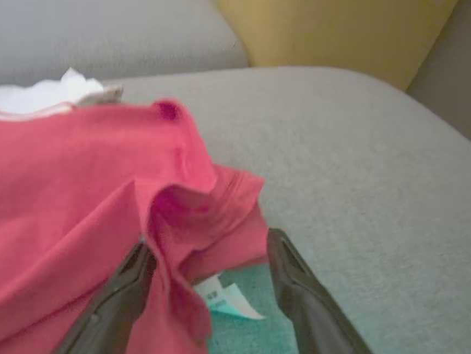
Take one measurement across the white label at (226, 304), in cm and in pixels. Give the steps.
Real span ≈ 1.5 cm
Opposite edges: (217, 312), (241, 292)
Span in pixels = √((241 - 217)² + (312 - 292)²) = 31 px
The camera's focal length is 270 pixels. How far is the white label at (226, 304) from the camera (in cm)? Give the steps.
Depth = focal length · real span / span in pixels = 270 · 1.5 / 31 = 13.1 cm
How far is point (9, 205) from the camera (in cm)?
10.7
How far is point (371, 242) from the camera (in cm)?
15.9
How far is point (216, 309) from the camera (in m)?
0.128
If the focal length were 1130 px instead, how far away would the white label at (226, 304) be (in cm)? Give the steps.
Depth = focal length · real span / span in pixels = 1130 · 1.5 / 31 = 54.7 cm
